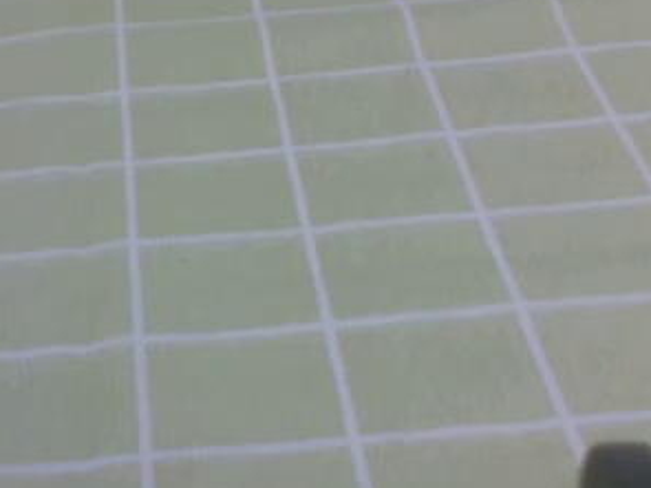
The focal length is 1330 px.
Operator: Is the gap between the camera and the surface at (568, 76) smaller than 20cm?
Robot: no
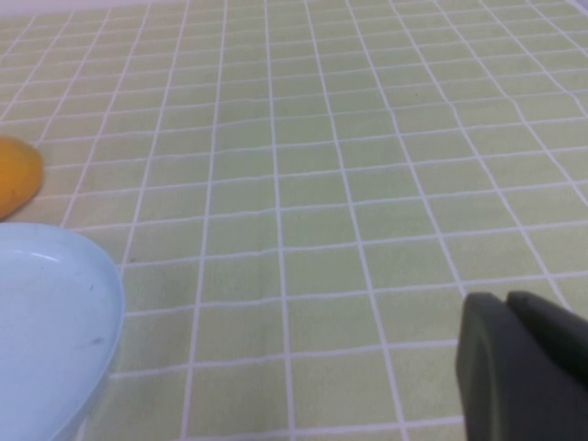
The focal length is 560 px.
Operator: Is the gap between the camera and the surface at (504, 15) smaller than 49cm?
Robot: no
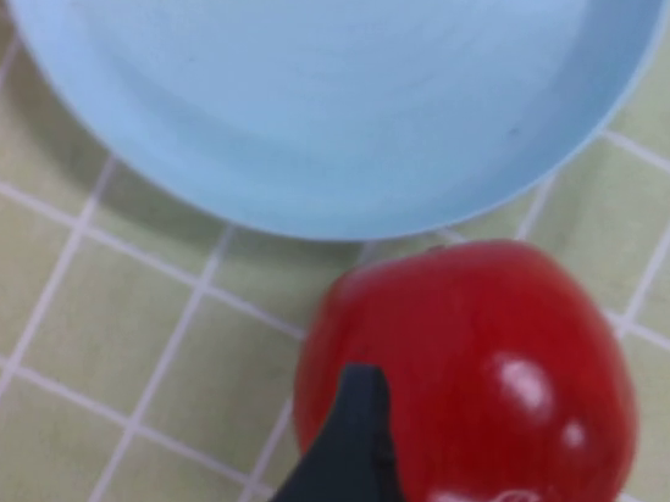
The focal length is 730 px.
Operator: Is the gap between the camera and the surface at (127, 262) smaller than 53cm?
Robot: yes
